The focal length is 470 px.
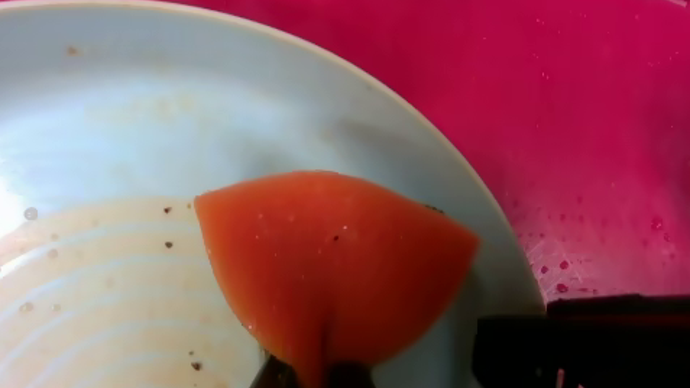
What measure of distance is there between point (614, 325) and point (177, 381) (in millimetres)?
88

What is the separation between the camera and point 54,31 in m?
0.083

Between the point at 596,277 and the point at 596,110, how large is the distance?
0.164 feet

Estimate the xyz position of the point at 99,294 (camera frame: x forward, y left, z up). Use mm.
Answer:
(96, 52, -21)

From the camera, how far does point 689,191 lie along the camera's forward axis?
0.158 m

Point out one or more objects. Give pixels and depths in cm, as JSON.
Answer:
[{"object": "orange sponge", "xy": [337, 267], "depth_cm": 9.2}]

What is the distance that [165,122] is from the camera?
0.098 meters

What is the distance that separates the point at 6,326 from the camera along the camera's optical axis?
3.55 inches

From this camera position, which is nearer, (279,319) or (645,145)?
(279,319)

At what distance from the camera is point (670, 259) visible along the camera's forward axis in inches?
6.08

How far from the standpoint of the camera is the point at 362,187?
97 millimetres

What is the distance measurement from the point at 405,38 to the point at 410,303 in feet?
0.227

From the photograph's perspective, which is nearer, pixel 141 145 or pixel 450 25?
pixel 141 145

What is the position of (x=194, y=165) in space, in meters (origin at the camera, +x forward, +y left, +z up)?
(0.102, 0.033, 0.006)

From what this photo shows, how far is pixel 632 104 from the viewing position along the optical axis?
0.495 feet

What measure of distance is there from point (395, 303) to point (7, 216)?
0.081 meters

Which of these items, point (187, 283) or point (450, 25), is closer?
point (187, 283)

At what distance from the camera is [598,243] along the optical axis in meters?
0.145
